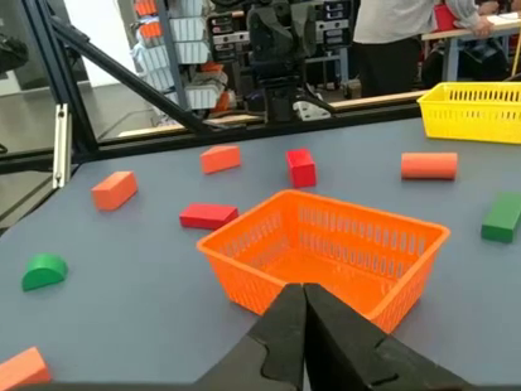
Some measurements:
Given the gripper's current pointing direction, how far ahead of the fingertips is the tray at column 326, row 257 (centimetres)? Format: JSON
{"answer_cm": 22.7}
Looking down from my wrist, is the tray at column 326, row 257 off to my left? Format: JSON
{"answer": false}
